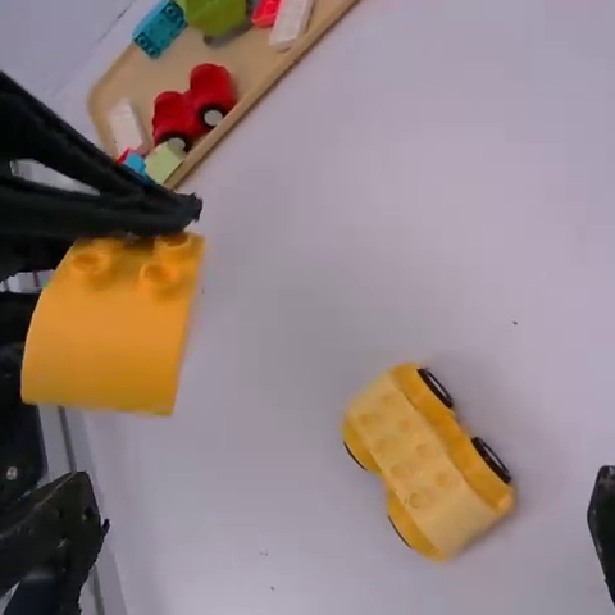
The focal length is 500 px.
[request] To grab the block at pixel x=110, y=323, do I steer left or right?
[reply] Left
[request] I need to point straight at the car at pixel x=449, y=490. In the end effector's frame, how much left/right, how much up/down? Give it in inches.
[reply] Right by 1.9 in; down by 4.1 in
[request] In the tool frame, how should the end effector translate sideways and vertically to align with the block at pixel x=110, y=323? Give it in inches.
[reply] Left by 2.1 in; up by 0.9 in
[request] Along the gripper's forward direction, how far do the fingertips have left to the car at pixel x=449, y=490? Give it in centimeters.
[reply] 10.5 cm
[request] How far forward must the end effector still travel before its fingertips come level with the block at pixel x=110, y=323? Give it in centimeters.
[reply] 2.9 cm
